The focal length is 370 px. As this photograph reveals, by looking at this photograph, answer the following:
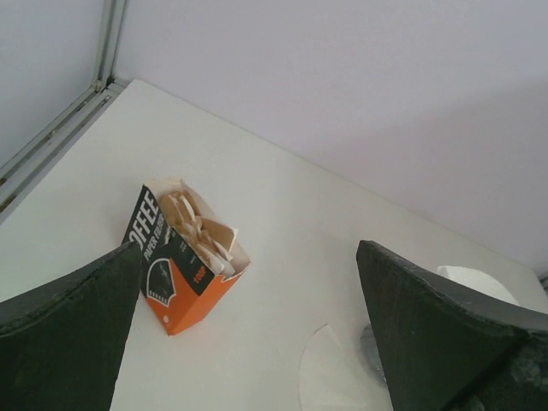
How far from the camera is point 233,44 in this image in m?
0.682

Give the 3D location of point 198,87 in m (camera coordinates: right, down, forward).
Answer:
(-0.156, -0.241, 0.746)

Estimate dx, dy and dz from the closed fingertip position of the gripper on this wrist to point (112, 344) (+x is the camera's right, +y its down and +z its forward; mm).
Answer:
(-42, 26, -35)

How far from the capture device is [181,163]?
638 mm

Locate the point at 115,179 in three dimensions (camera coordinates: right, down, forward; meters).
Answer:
(-0.243, -0.040, 0.548)

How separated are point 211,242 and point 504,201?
0.758m

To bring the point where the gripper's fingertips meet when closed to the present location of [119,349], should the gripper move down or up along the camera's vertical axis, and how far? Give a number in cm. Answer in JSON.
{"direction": "down", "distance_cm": 3.1}

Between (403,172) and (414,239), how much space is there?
5.93 inches

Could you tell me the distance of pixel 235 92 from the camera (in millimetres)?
745

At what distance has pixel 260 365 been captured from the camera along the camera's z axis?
1.526ft

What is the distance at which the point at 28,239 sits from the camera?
0.427 metres

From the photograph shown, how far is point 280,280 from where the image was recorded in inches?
22.53

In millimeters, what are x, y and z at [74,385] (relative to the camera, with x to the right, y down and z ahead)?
(-51, 46, 91)

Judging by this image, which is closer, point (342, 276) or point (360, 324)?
point (360, 324)

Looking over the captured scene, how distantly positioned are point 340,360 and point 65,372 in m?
0.499

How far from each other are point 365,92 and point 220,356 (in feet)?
1.796

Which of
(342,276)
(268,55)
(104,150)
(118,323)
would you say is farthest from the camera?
(268,55)

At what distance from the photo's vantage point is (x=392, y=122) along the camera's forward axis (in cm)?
76.1

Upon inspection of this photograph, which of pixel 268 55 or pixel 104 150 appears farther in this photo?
pixel 268 55

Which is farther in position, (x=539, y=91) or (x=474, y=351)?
(x=539, y=91)

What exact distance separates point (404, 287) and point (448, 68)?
69.3cm

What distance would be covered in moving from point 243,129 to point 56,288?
73.2 centimetres

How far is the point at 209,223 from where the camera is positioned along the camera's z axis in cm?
41.3

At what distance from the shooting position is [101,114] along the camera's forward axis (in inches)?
24.64

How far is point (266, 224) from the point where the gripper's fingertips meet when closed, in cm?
49.1

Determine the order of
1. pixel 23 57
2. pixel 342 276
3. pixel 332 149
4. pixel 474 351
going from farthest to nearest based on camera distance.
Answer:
pixel 332 149 > pixel 342 276 > pixel 23 57 > pixel 474 351

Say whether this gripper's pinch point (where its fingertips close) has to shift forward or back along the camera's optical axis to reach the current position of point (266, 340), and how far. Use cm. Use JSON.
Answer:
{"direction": "forward", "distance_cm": 34.4}
